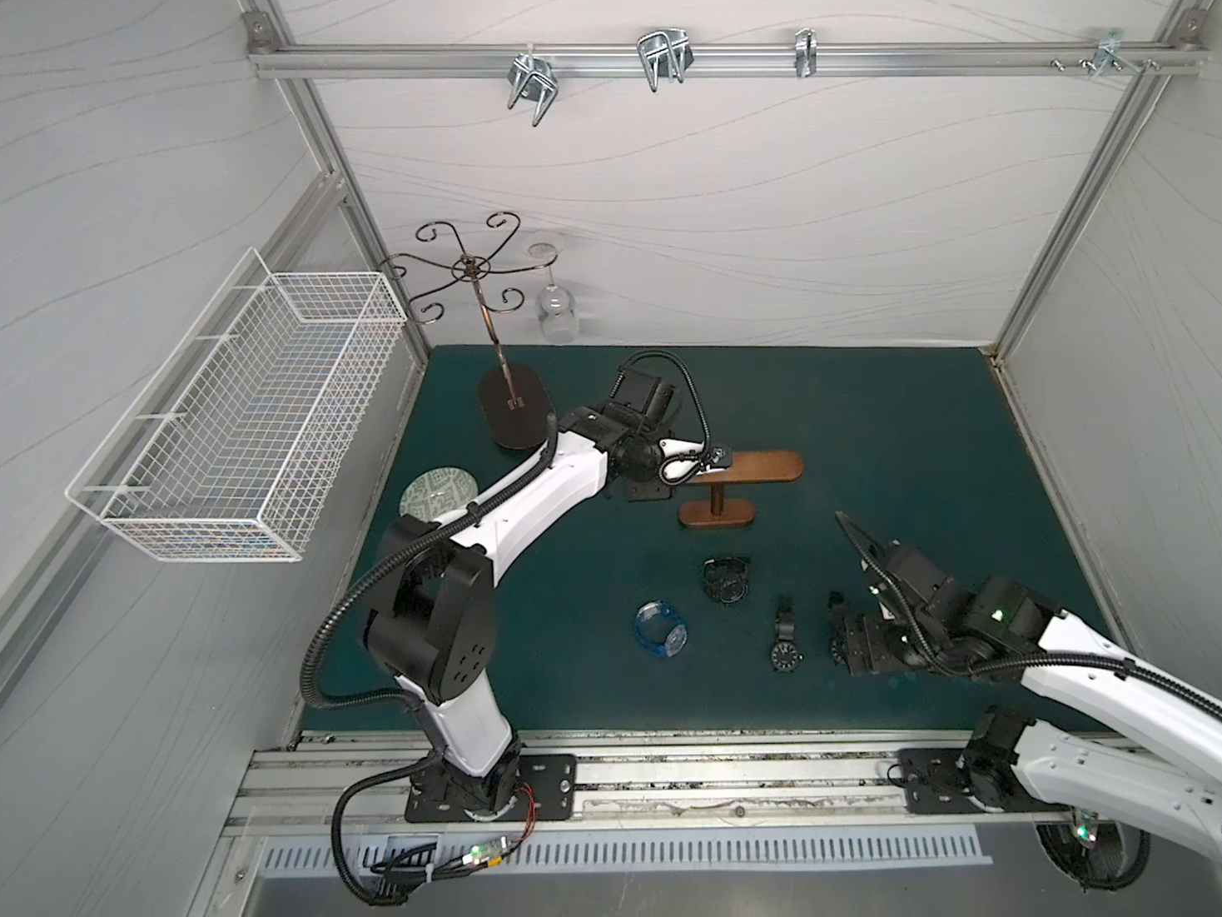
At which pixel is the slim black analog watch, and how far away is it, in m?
(785, 656), 0.842 m
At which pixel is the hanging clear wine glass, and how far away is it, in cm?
(556, 306), 99.6 cm
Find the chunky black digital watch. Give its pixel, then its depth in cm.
(726, 578), 87.7 cm
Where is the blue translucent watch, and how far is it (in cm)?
(657, 625), 88.0 cm
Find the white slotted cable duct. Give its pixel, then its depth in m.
(840, 848), 0.715 m
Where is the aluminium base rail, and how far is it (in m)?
(633, 784), 0.764 m
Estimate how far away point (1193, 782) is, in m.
0.469
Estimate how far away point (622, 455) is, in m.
0.640
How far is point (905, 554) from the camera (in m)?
0.607
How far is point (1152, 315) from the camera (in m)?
0.881
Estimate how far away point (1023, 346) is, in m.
1.228
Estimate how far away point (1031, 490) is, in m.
1.052
